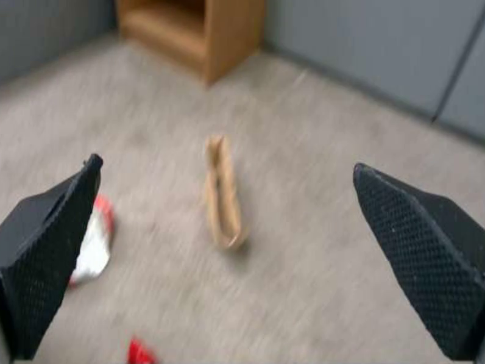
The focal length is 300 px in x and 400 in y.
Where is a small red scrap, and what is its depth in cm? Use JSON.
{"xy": [141, 351], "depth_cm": 40.8}
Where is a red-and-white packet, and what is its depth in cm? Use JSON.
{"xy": [92, 249], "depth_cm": 49.6}
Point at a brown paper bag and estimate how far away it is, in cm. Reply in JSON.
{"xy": [223, 193], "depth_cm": 53.4}
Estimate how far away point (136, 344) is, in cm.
41.5
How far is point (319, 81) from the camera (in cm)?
90.2
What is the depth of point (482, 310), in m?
0.069
